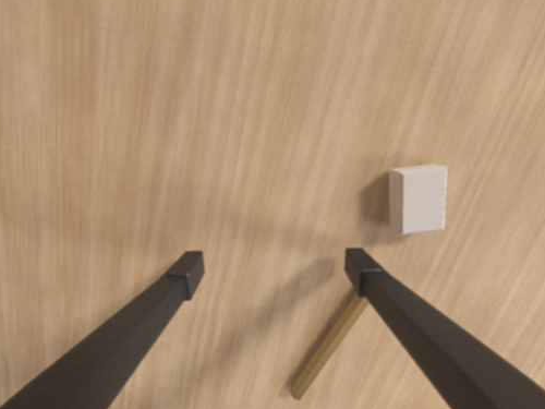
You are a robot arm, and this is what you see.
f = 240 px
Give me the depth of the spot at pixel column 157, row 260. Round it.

about 5 inches

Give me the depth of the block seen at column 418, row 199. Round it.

about 4 inches

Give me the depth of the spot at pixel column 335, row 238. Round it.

about 5 inches

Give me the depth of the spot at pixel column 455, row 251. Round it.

about 5 inches

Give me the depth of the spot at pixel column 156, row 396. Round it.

about 6 inches

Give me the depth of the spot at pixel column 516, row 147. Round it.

about 4 inches

